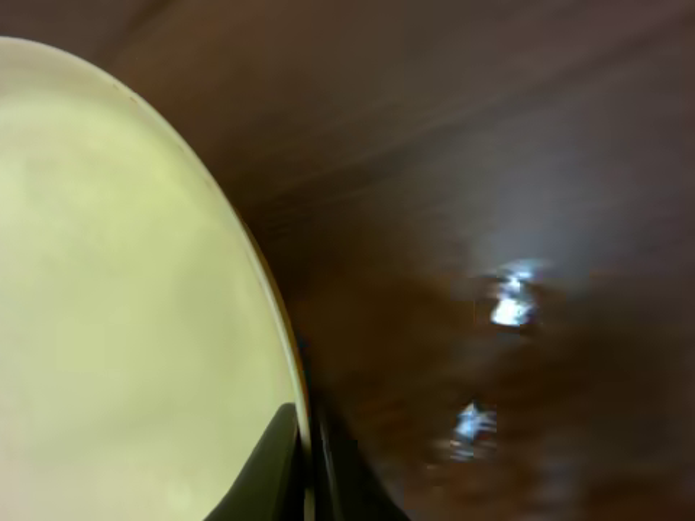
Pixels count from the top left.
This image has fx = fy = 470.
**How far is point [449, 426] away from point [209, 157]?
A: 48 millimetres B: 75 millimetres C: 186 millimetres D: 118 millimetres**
C

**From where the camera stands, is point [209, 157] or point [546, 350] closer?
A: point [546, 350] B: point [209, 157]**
A

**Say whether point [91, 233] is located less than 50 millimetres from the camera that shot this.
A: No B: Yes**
A

